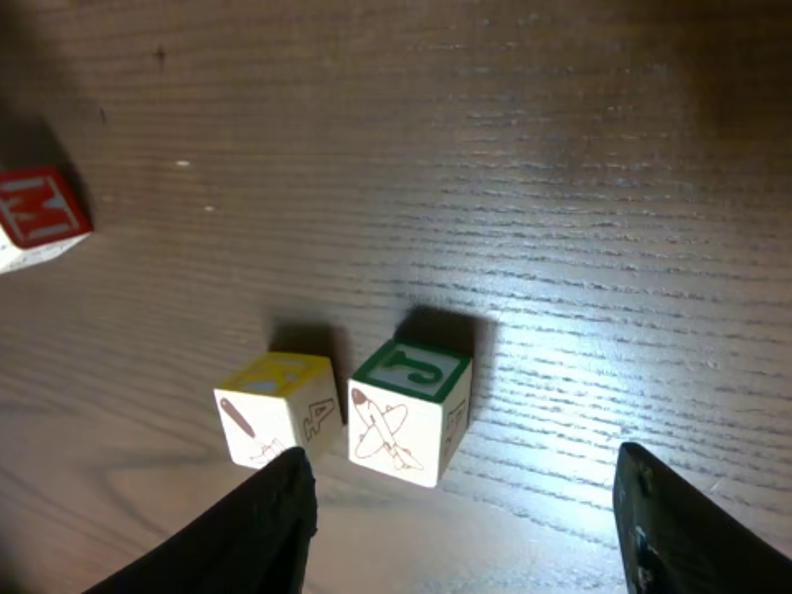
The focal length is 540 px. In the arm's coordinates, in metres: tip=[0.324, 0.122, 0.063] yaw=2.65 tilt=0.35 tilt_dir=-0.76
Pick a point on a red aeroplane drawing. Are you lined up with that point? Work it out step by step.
Red aeroplane drawing: at (383, 423)
Going straight down, the gripper lands at: (537, 334)
Gap right in the picture ~ -0.038 m
Gap up in the picture ~ -0.023 m
Picture right, in the arm's axes = (cos(yaw), sin(yaw)) = (cos(2.65), sin(2.65)) = (-0.882, 0.472)
Picture up, in the arm's axes = (-sin(yaw), cos(yaw)) = (-0.472, -0.882)
Move = gap right * picture right + gap up * picture up = -0.038 * (-0.882, 0.472) + (-0.023) * (-0.472, -0.882) = (0.044, 0.002) m
Goal = tip + move = (0.324, 0.122) + (0.044, 0.002) = (0.368, 0.124) m
Length of the move = sqrt(0.044**2 + 0.002**2) = 0.044 m
Lined up (within 0.02 m)? 0.044 >= 0.02, so no
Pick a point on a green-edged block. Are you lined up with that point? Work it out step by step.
Green-edged block: at (416, 370)
Going straight down, the gripper lands at: (537, 334)
Gap right in the picture ~ -0.034 m
Gap up in the picture ~ -0.011 m
Picture right, in the arm's axes = (cos(yaw), sin(yaw)) = (cos(2.65), sin(2.65)) = (-0.882, 0.472)
Picture up, in the arm's axes = (-sin(yaw), cos(yaw)) = (-0.472, -0.882)
Move = gap right * picture right + gap up * picture up = -0.034 * (-0.882, 0.472) + (-0.011) * (-0.472, -0.882) = (0.035, -0.006) m
Goal = tip + move = (0.324, 0.122) + (0.035, -0.006) = (0.359, 0.116) m
Length of the move = sqrt(0.035**2 + (-0.006)**2) = 0.036 m
Lined up (within 0.02 m)? 0.036 >= 0.02, so no
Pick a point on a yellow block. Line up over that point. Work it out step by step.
Yellow block: at (281, 372)
Going straight down, the gripper lands at: (537, 334)
Gap right in the picture ~ -0.085 m
Gap up in the picture ~ -0.023 m
Picture right, in the arm's axes = (cos(yaw), sin(yaw)) = (cos(2.65), sin(2.65)) = (-0.882, 0.472)
Picture up, in the arm's axes = (-sin(yaw), cos(yaw)) = (-0.472, -0.882)
Move = gap right * picture right + gap up * picture up = -0.085 * (-0.882, 0.472) + (-0.023) * (-0.472, -0.882) = (0.086, -0.020) m
Goal = tip + move = (0.324, 0.122) + (0.086, -0.020) = (0.410, 0.102) m
Length of the move = sqrt(0.086**2 + (-0.020)**2) = 0.088 m
Lined up before moving (within 0.02 m)? 0.088 >= 0.02, so no
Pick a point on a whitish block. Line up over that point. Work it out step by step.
Whitish block: at (14, 216)
Going straight down, the gripper lands at: (537, 334)
Gap right in the picture ~ -0.188 m
Gap up in the picture ~ 0.027 m
Picture right, in the arm's axes = (cos(yaw), sin(yaw)) = (cos(2.65), sin(2.65)) = (-0.882, 0.472)
Picture up, in the arm's axes = (-sin(yaw), cos(yaw)) = (-0.472, -0.882)
Move = gap right * picture right + gap up * picture up = -0.188 * (-0.882, 0.472) + 0.027 * (-0.472, -0.882) = (0.153, -0.113) m
Goal = tip + move = (0.324, 0.122) + (0.153, -0.113) = (0.477, 0.009) m
Length of the move = sqrt(0.153**2 + (-0.113)**2) = 0.190 m
Lined up before moving (within 0.02 m)? 0.190 >= 0.02, so no
